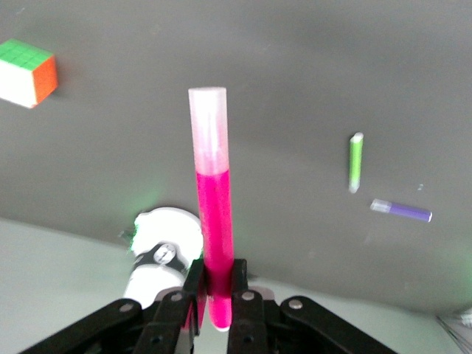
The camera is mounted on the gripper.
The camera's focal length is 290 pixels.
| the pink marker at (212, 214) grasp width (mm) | 16 |
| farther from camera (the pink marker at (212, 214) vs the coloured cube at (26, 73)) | coloured cube |
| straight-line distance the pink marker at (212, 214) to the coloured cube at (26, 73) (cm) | 42.3 |
